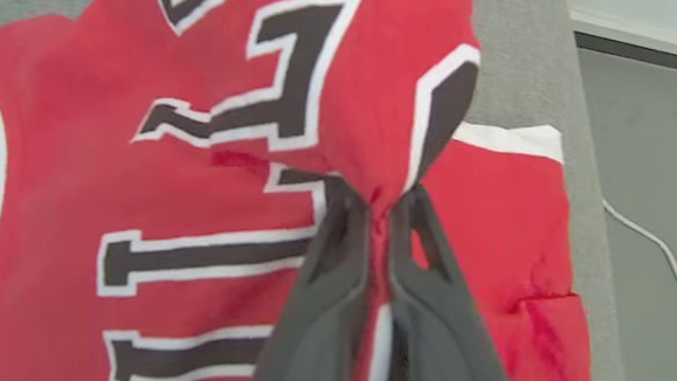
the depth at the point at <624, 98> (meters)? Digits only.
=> 0.838
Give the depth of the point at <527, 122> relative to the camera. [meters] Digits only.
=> 0.333
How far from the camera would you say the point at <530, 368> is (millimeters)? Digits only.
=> 251
